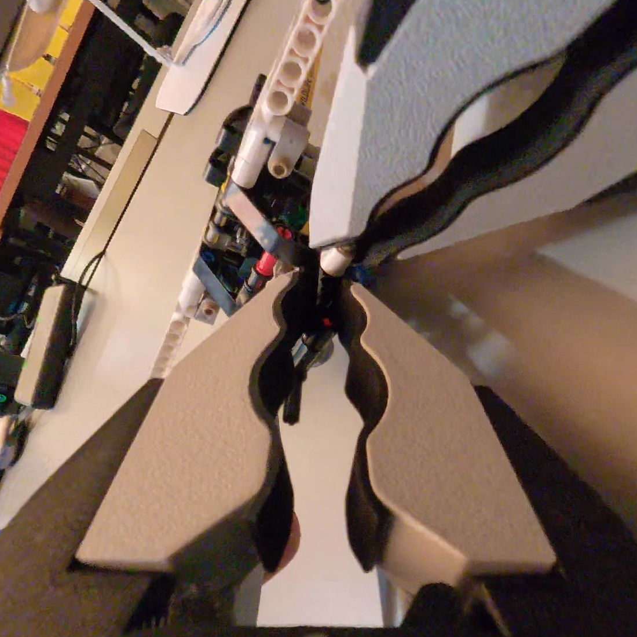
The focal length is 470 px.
nearer of point <514, 277> and point <223, 420>: Point <223, 420>.
depth reading for point <53, 257>: 197.9 centimetres.
point <539, 528> depth value: 6.6 centimetres.
front-most of point <72, 112>, point <341, 615>: Point <341, 615>.
distance camera to point <467, 442>: 8.2 centimetres.
straight-line distance point <72, 112> to point <514, 277>: 182.3 centimetres.
